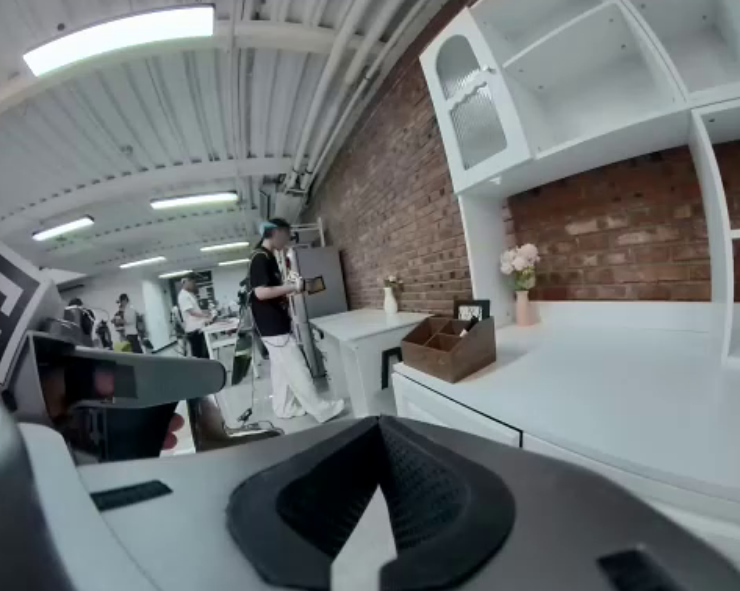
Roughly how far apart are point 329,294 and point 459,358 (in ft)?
7.793

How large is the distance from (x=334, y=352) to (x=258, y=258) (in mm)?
881

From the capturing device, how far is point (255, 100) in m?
1.841

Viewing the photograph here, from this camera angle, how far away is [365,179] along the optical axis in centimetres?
201.8

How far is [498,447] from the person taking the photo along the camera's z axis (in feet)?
0.235

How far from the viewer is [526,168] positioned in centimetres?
55.2

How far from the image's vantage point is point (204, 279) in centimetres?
409.9

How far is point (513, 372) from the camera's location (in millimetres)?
456

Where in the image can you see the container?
(448,344)

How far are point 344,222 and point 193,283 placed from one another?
7.235 feet

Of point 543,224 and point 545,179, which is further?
point 543,224

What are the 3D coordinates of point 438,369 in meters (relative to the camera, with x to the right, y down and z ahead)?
(0.156, 0.169, 0.509)

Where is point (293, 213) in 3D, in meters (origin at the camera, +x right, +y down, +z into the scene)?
(-1.433, -1.533, 4.199)

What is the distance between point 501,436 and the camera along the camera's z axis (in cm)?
31.6

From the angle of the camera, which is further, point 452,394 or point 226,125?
point 226,125

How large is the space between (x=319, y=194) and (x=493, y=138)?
3103 millimetres

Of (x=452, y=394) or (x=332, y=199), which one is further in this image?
(x=332, y=199)

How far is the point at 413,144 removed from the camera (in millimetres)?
1365
